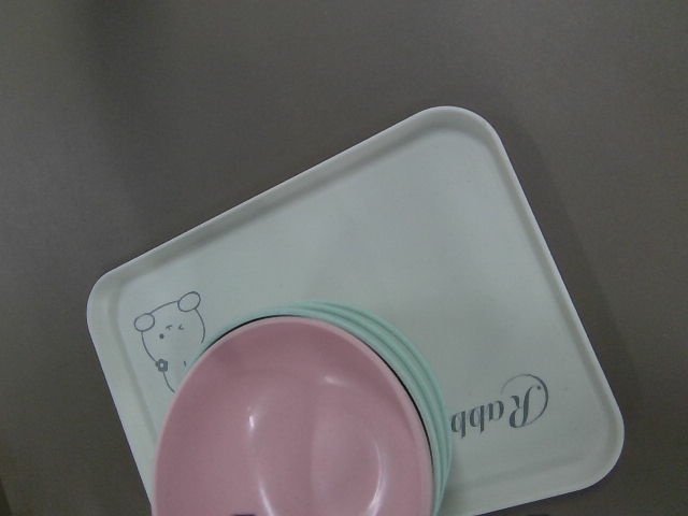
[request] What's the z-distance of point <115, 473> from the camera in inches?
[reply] 14.8
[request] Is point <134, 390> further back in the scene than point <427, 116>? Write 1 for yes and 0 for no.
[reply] 1
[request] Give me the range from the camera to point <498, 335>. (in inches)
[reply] 11.1
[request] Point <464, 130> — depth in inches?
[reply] 11.1
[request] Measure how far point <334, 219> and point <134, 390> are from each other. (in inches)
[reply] 7.8
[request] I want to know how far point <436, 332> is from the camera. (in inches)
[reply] 11.5
